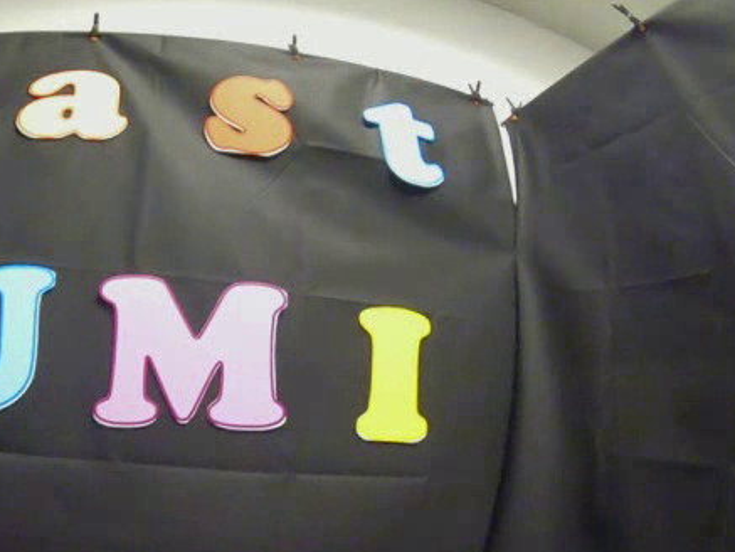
Question: Do you see a black cloth wall anywhere? Write 1 for yes and 0 for no.
Answer: 1

Question: From where this photo was taken, how far away is the spot at (565, 460)?
Answer: Approximately 1.051 m.

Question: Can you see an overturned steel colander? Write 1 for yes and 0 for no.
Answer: 0

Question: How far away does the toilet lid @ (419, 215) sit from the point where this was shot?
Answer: This photo doesn't show any toilet lid.

